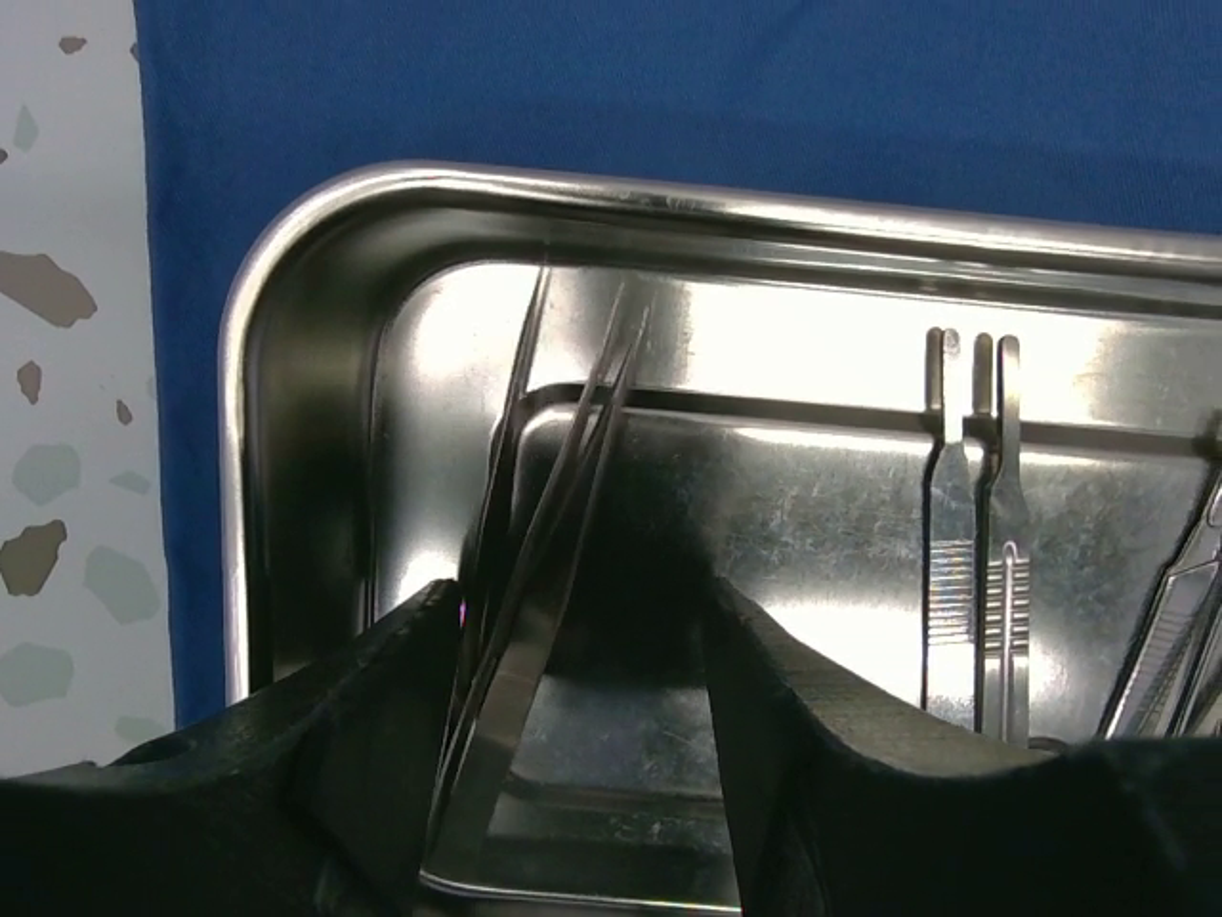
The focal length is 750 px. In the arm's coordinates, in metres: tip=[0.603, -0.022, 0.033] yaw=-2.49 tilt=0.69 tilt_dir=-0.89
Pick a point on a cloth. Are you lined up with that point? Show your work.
Cloth: pixel (1072, 109)
Spot straight below the gripper: (584, 573)
Offset right in the picture ≈ 0.092 m
Offset up in the picture ≈ 0.092 m
Picture right, in the arm's axes = (cos(yaw), sin(yaw)) = (cos(-2.49), sin(-2.49)) = (-0.795, -0.606)
Picture up, in the arm's axes = (-sin(yaw), cos(yaw)) = (0.606, -0.795)
Move = offset right × picture right + offset up × picture up = 0.092 × (-0.795, -0.606) + 0.092 × (0.606, -0.795) = (-0.017, -0.129) m
Goal = tip + move = (0.603, -0.022) + (-0.017, -0.129) = (0.586, -0.151) m
Length of the move = √((-0.017)² + (-0.129)²) = 0.130 m
Lined up (within 0.02 m)? 0.130 ≥ 0.02, so no
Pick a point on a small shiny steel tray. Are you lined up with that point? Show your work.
Small shiny steel tray: pixel (778, 434)
Spot straight below the gripper: (584, 573)
Offset right in the picture ≈ 0.040 m
Offset up in the picture ≈ 0.030 m
Picture right, in the arm's axes = (cos(yaw), sin(yaw)) = (cos(-2.49), sin(-2.49)) = (-0.795, -0.606)
Picture up, in the arm's axes = (-sin(yaw), cos(yaw)) = (0.606, -0.795)
Move = offset right × picture right + offset up × picture up = 0.040 × (-0.795, -0.606) + 0.030 × (0.606, -0.795) = (-0.014, -0.048) m
Goal = tip + move = (0.603, -0.022) + (-0.014, -0.048) = (0.589, -0.070) m
Length of the move = √((-0.014)² + (-0.048)²) = 0.050 m
Lined up (within 0.02 m)? 0.050 ≥ 0.02, so no
